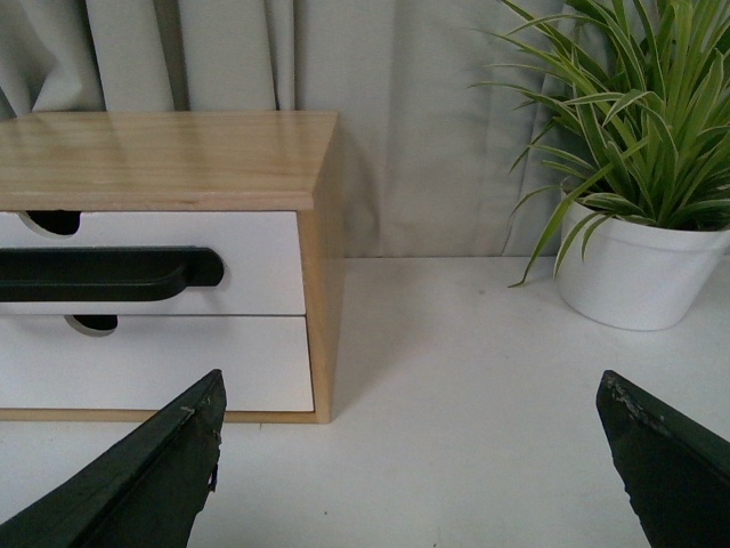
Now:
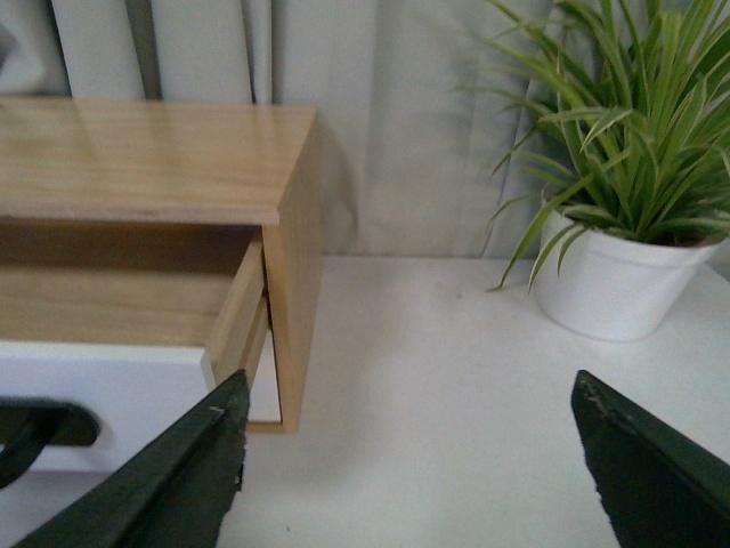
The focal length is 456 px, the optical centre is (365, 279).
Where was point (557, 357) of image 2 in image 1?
[583, 348]
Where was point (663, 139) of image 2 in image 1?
[681, 125]
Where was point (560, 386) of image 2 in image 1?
[586, 376]
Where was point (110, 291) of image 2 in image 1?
hidden
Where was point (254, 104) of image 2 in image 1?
[279, 110]
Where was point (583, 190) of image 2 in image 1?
[602, 180]
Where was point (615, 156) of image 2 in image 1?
[633, 146]
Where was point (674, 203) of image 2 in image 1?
[695, 189]
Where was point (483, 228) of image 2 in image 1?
[502, 226]
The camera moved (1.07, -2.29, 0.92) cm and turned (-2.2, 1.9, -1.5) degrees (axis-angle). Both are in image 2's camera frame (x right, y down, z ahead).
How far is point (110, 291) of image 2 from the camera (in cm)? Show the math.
Match in image 1: hidden, so can't triangulate
Estimated depth ≈ 33.4 cm
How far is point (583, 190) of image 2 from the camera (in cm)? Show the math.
Match in image 1: (602, 180)
Lens distortion: small
With the camera's turn undone = (602, 180) rotated by (2.2, -1.9, 1.5) degrees = (588, 169)
Disparity in y = 169 - 190 = -21 px
Pixels from centre = 169 - 279 = -110 px
Depth = (focal length · move down - pixels from centre · move ahead) / disparity = (456 · (-2.29) - (-110) · 0.92) / (-21) = (-1044.24 - (-101.2)) / (-21) = -943.04 / (-21) = 44.9 cm
